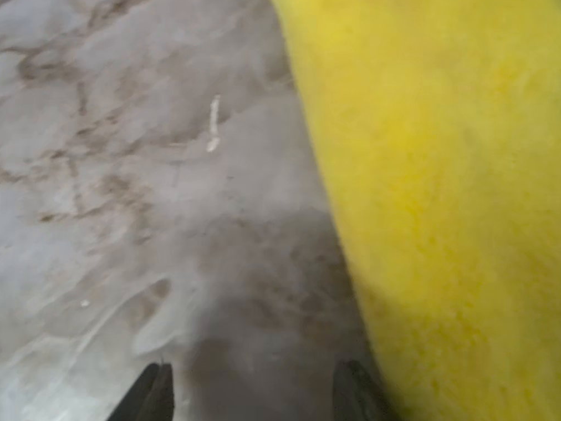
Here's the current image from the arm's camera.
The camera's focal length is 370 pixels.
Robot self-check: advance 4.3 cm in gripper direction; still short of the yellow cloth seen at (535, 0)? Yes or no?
yes
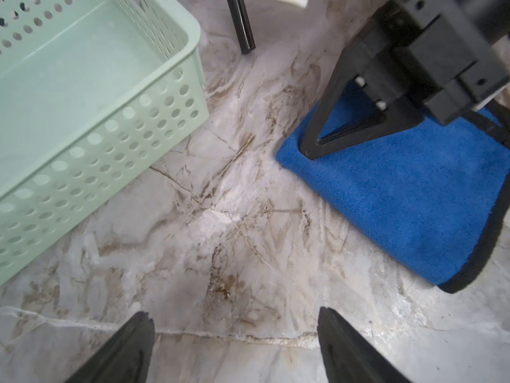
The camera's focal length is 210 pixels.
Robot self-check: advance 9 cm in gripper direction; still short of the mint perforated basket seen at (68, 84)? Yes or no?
yes
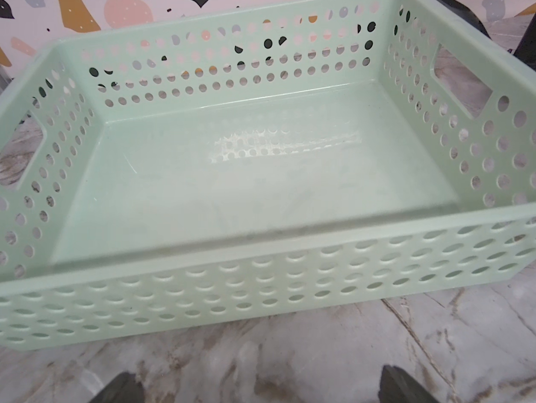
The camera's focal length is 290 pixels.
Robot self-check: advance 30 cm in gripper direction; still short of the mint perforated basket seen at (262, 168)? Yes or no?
no
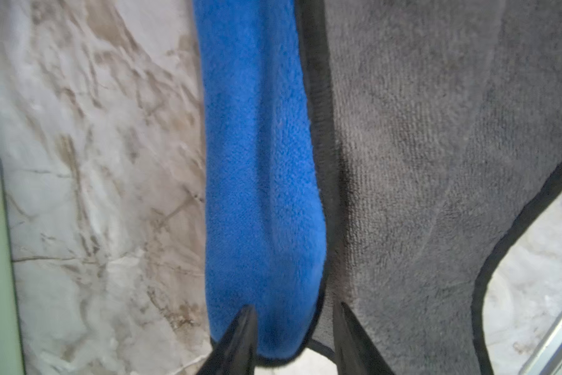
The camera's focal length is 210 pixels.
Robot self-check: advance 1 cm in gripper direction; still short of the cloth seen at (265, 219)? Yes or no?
yes
